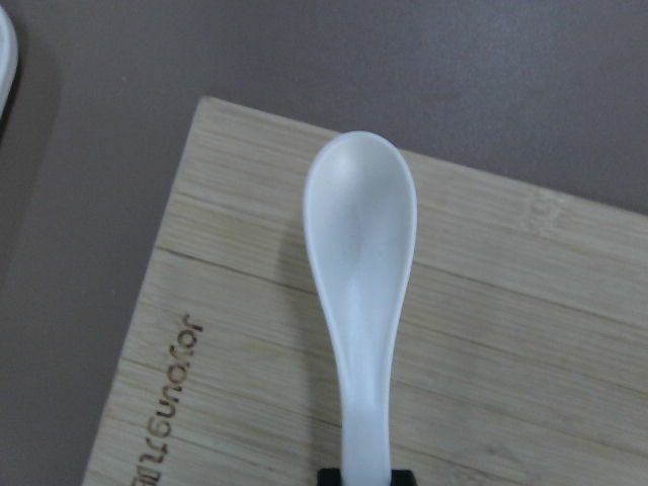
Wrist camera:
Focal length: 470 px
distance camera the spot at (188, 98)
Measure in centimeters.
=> 20.3
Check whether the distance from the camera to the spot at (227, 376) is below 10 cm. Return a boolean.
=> false
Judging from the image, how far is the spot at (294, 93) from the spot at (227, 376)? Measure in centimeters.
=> 11.9
